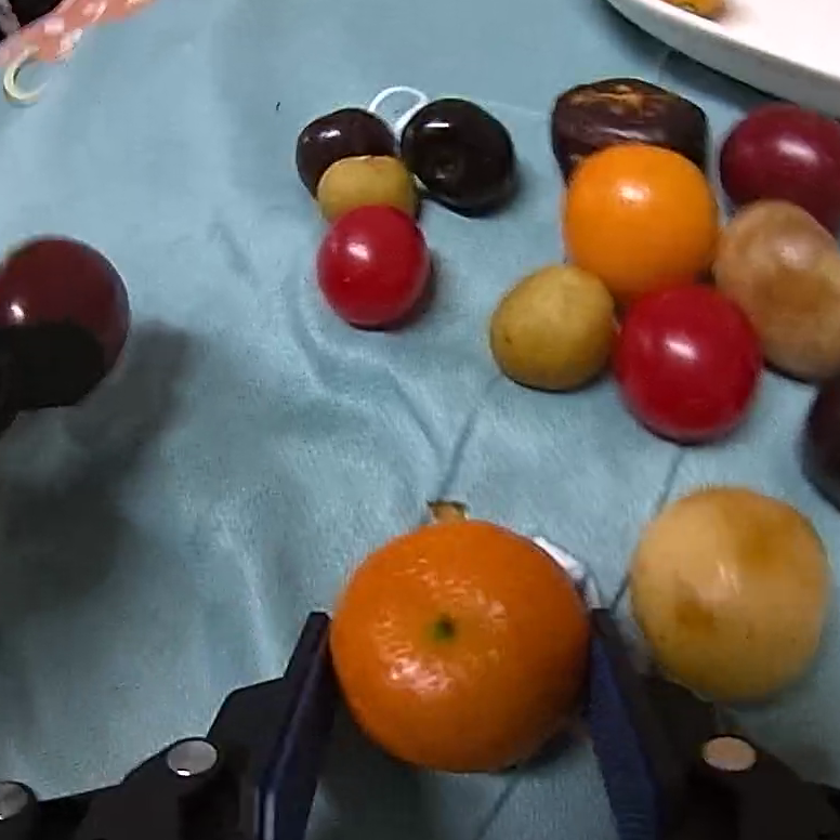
What's the mandarin's width (inches)? Number only. Answer: 1.7
how far away is the mandarin at pixel (459, 644) from the yellow-brown fruit at pixel (729, 593)
Report lengths in inches. Number only. Answer: 1.7
